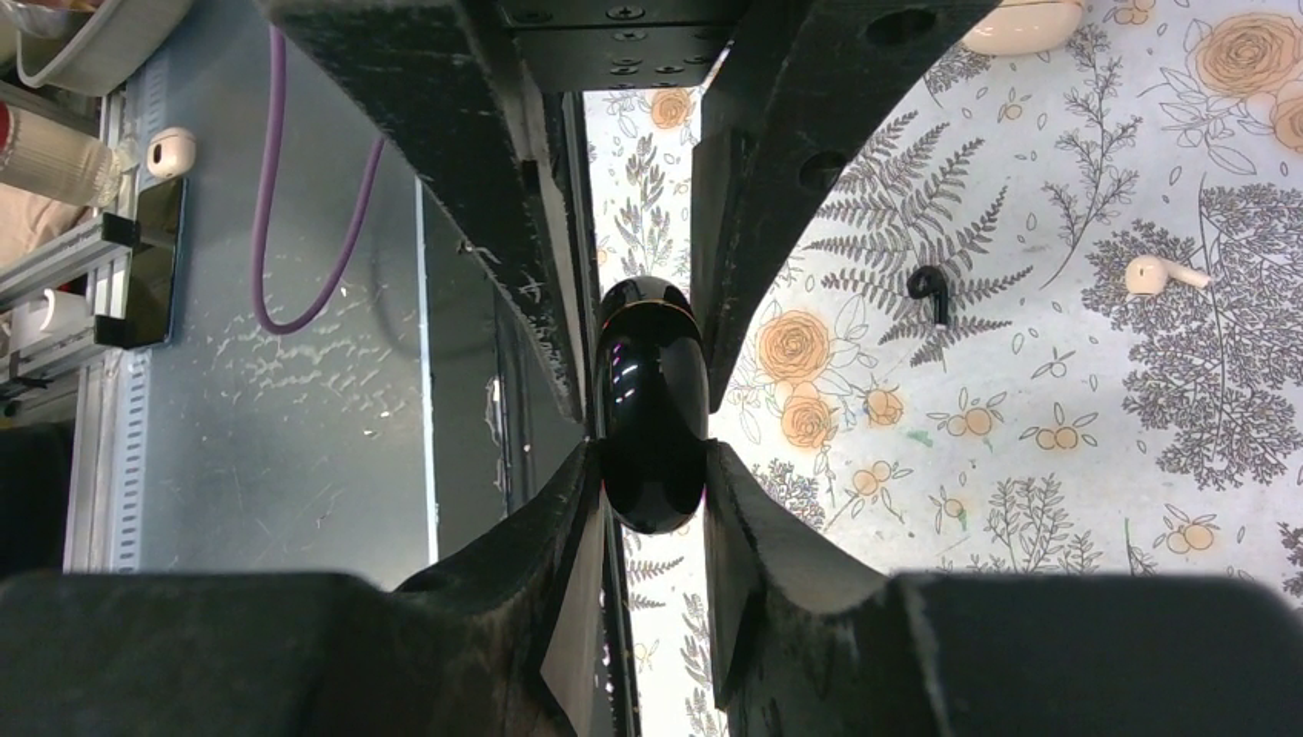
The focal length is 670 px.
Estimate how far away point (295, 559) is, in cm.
49.1
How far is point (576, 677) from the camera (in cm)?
9.2
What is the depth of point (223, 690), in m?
0.030
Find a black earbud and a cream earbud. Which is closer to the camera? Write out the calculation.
Black earbud: at (925, 284), depth ≈ 32.8 cm
Cream earbud: at (1151, 269), depth ≈ 28.3 cm
Depths: 28.3 < 32.8
Closer: cream earbud
